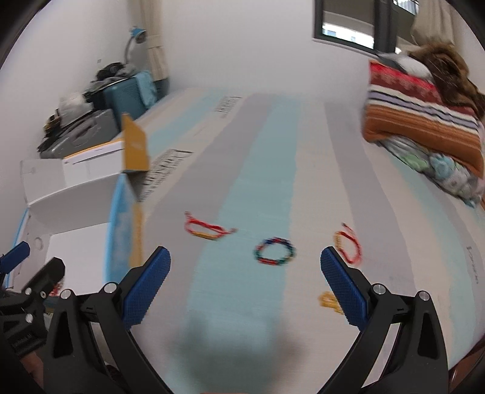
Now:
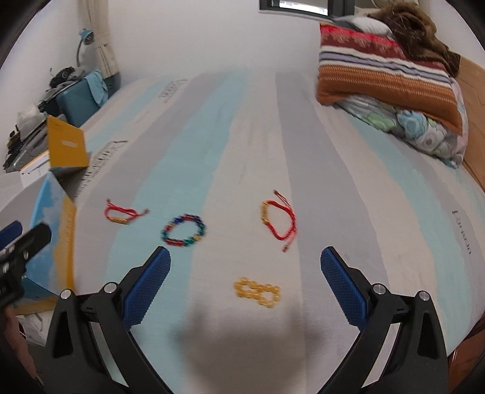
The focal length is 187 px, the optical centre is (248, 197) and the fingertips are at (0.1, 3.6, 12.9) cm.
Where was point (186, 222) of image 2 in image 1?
[276, 244]
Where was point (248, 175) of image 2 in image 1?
[320, 206]
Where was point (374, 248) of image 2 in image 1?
[408, 274]
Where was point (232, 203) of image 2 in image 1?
[312, 230]
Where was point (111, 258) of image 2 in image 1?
[200, 273]
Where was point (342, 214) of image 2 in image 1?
[389, 245]
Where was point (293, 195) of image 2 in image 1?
[356, 228]
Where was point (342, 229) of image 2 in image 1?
[390, 258]
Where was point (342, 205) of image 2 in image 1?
[389, 239]
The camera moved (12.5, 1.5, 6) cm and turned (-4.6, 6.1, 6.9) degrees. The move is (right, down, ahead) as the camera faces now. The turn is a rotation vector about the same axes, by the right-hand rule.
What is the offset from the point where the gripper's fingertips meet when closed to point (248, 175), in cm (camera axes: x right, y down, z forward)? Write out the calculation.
Same point in image 1: (320, 206)
Lens distortion: too large to triangulate
Depth ≈ 37.1 cm
Right of the camera = (x − centre x) × depth / focal length = (248 − 248) × 37.1 / 187 = 0.0 cm
Down from the camera = (y − centre y) × depth / focal length = (175 − 197) × 37.1 / 187 = -4.4 cm
From the fingertips = (right, down, depth) − fingertips = (0.0, -4.4, 37.1) − (0.1, 3.6, 12.9) = (-0.1, -8.0, 24.2) cm
Between the fingers? no
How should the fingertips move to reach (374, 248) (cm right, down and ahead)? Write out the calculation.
Same point in image 1: (408, 274)
Lens distortion: too large to triangulate
Depth ≈ 25.2 cm
Right of the camera ≈ 21.1 cm
Down from the camera ≈ 8.5 cm
From the fingertips = (right, down, depth) − fingertips = (21.1, 8.5, 25.2) − (0.1, 3.6, 12.9) = (21.0, 4.9, 12.3) cm
Between the fingers? no
